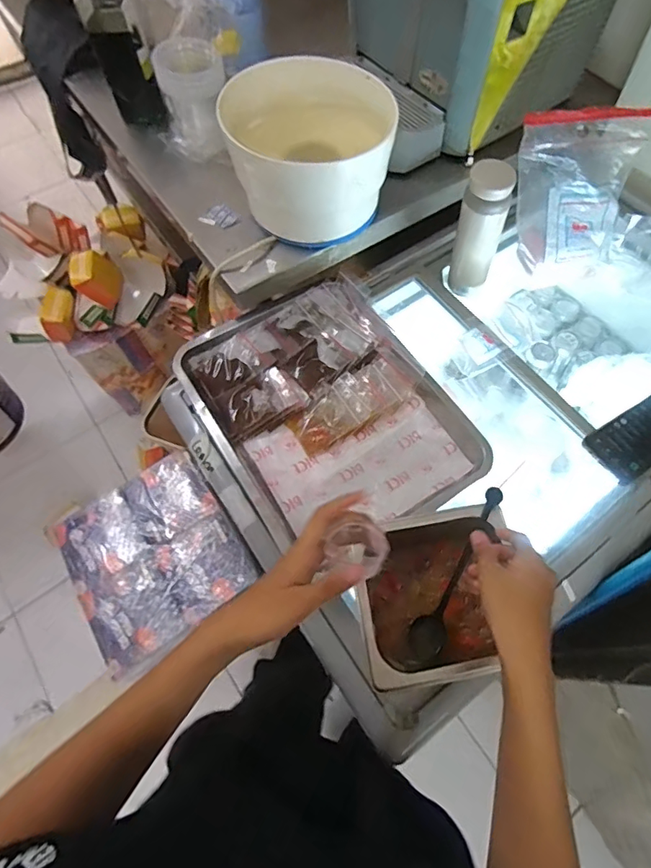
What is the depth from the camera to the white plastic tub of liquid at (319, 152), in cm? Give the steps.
Opposite edges: (306, 55), (306, 247)
Real size across the line of sight ≈ 25.8 cm
Apparent size = 247 − 55 = 192 px
Focal length ≈ 490 px
Depth = focal length × real size / apparent size = 490 × 25.8 / 192 = 65.8 cm
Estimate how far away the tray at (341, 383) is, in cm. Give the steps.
Opposite edges: (261, 311), (397, 519)
Real size across the line of sight ≈ 34.6 cm
Apparent size = √((397 − 261)² + (519 − 311)²) = 249 px
Depth = focal length × real size / apparent size = 490 × 34.6 / 249 = 68.1 cm
